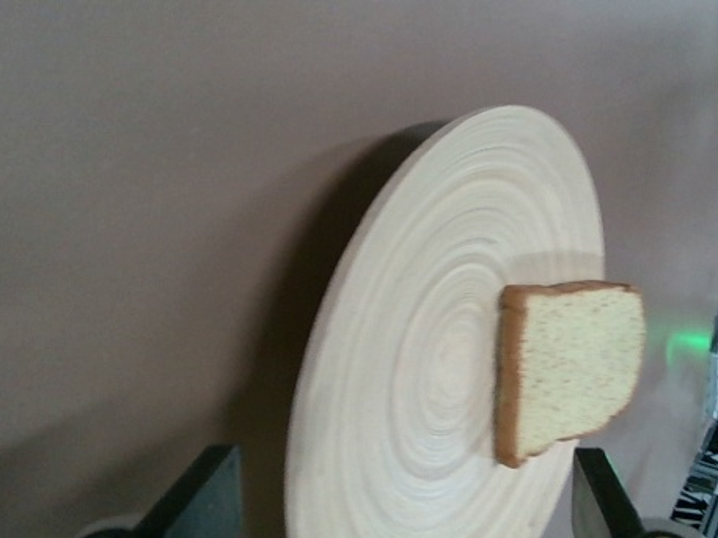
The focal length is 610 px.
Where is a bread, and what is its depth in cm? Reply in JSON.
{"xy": [572, 337], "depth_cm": 41.2}
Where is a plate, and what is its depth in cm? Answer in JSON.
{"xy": [404, 510], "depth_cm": 31.6}
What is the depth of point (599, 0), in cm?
49.1
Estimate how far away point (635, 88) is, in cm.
58.5
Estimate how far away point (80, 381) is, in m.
0.19
